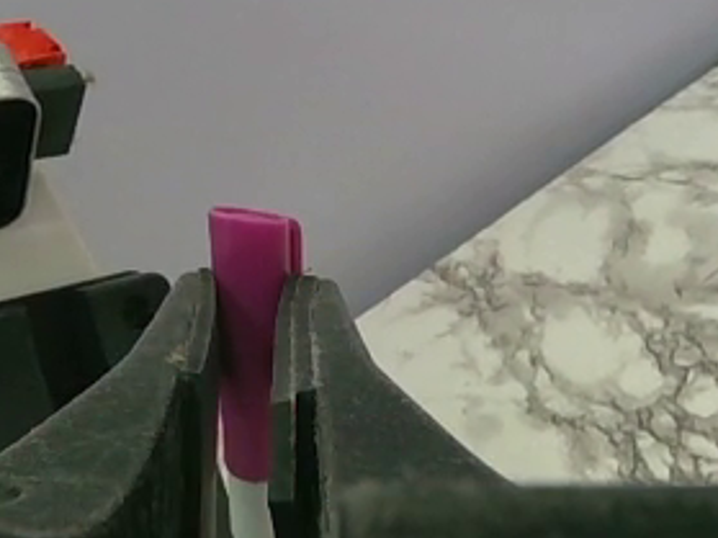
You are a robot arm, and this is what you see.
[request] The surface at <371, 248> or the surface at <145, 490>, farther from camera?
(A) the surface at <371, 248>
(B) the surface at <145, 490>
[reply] A
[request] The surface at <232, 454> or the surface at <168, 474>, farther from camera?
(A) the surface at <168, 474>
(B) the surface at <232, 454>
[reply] B
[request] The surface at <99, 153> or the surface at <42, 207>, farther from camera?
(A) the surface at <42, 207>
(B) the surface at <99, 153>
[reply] B
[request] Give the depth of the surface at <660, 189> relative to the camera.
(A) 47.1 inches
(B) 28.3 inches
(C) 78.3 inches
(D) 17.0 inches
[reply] B
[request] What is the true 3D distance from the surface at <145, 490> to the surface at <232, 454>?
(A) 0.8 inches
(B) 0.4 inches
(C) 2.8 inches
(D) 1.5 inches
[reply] C
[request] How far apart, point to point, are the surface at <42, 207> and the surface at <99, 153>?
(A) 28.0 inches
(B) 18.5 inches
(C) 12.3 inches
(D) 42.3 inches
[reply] B
